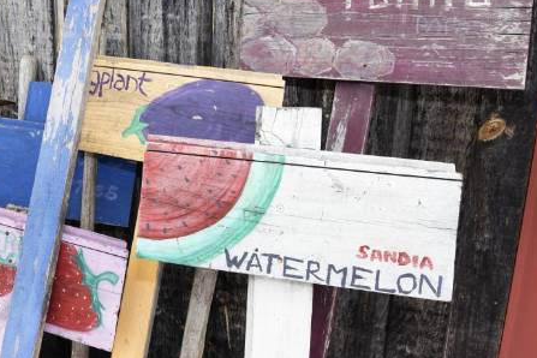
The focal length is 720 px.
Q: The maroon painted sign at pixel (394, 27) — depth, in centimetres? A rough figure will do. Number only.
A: 101
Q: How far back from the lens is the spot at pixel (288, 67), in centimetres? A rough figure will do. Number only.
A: 107
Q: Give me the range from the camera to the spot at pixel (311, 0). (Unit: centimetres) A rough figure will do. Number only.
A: 104
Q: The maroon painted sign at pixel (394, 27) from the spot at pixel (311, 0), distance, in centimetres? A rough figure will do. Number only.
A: 12
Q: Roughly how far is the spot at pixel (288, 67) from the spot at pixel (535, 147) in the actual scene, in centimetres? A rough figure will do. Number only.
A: 39
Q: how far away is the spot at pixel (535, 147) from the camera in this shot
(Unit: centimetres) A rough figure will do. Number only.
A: 108
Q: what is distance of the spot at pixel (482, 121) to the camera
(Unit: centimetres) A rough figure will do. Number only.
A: 110
